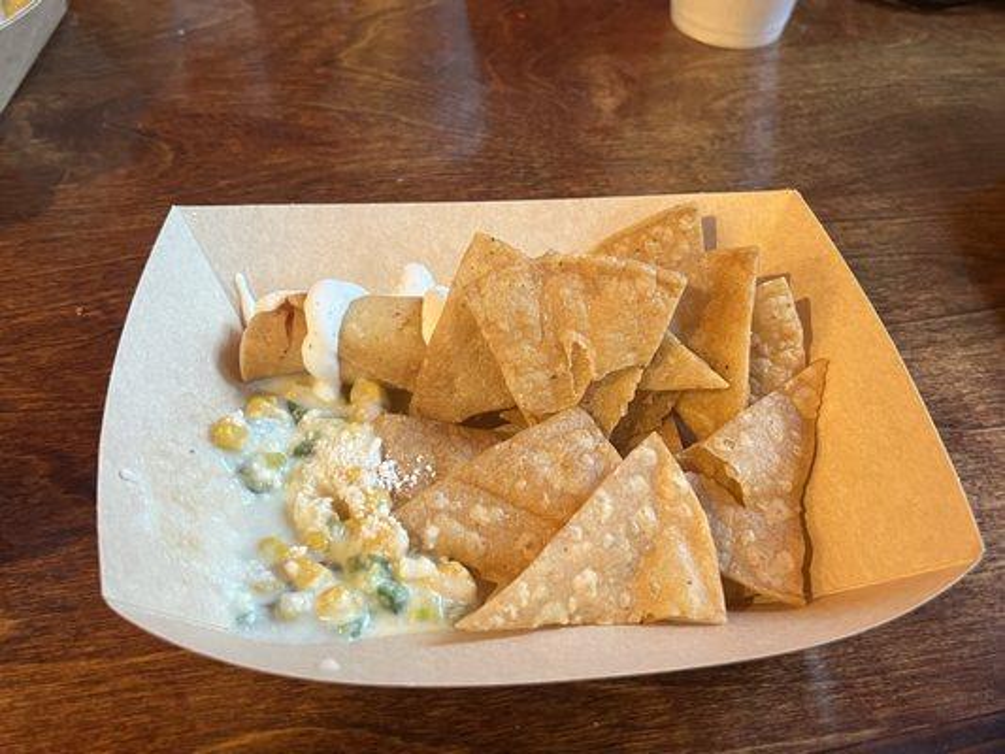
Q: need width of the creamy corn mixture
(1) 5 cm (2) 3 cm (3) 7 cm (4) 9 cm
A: (3) 7 cm
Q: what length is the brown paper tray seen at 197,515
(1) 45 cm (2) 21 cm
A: (2) 21 cm
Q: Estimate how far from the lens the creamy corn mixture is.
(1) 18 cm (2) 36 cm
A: (2) 36 cm
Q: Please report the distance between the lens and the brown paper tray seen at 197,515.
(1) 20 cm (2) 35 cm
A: (2) 35 cm
